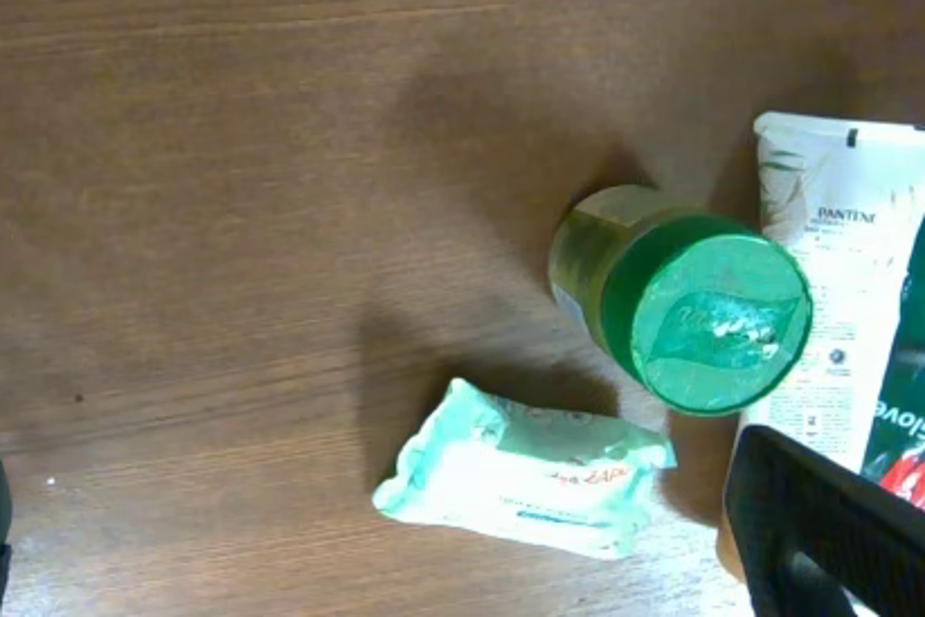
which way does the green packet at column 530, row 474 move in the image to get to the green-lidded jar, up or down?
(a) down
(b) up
(b) up
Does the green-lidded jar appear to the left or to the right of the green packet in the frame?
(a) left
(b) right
(b) right
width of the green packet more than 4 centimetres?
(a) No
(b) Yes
(b) Yes
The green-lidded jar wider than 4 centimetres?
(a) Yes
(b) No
(a) Yes
